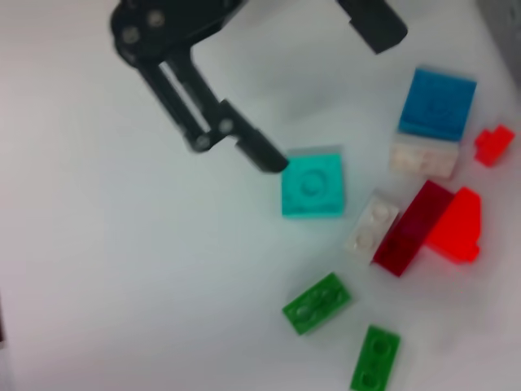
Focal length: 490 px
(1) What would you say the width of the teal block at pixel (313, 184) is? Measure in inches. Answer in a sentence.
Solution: The width across the teal block at pixel (313, 184) works out to 1.3in.
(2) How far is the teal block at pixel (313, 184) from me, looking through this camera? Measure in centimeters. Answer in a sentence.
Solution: The depth of the teal block at pixel (313, 184) is 25.6cm.
